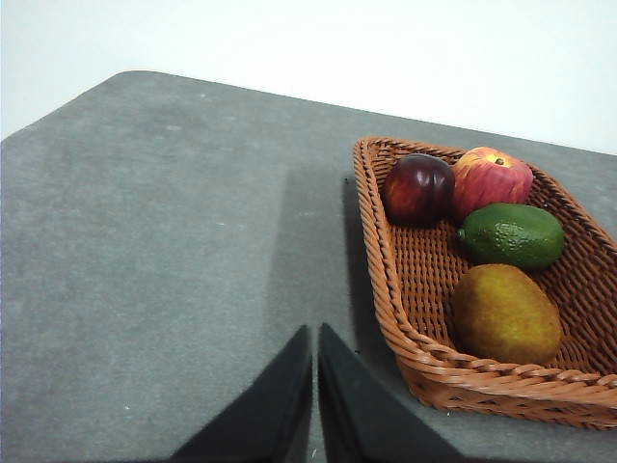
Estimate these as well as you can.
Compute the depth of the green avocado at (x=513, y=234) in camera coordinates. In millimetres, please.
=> 340 millimetres.
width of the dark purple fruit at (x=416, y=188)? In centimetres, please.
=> 6.0 centimetres.
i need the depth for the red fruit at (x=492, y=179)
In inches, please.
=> 15.0 inches.
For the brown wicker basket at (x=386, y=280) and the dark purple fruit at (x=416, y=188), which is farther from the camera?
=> The dark purple fruit.
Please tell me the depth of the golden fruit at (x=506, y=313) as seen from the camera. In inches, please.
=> 10.2 inches.
